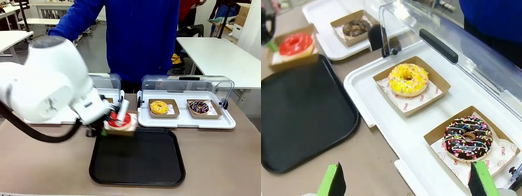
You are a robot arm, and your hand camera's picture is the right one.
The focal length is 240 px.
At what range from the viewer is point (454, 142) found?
16.40 inches

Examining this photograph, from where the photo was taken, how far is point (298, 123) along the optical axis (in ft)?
1.812

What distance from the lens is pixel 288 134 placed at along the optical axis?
0.536 m

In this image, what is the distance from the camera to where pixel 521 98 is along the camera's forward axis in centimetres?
29.8

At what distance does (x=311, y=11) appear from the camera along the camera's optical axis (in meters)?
0.928

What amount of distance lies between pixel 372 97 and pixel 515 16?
447 mm

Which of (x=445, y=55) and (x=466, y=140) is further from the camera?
(x=466, y=140)

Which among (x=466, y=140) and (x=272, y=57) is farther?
(x=272, y=57)

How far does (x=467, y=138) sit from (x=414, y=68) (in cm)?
21.9

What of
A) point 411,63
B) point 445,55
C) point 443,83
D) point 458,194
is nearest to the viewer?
point 445,55

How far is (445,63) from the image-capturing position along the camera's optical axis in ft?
1.994

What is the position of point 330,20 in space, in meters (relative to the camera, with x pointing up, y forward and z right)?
(0.292, 0.848, -0.235)

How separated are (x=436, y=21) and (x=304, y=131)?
383 millimetres

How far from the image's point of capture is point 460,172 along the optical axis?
1.331 ft

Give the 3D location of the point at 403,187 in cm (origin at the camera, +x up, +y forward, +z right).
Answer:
(-16.7, 41.8, 1.9)

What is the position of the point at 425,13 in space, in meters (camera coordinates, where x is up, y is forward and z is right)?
(0.166, 0.440, 0.063)

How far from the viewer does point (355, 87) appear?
592 millimetres

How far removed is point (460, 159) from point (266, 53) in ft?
2.491

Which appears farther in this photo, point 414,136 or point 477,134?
point 414,136

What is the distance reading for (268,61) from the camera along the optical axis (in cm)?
54.3

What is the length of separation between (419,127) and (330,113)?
0.216 m

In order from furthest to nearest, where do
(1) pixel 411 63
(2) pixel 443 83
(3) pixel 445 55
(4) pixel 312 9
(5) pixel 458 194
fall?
(4) pixel 312 9 > (1) pixel 411 63 > (2) pixel 443 83 > (5) pixel 458 194 > (3) pixel 445 55

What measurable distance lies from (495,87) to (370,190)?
0.289 m
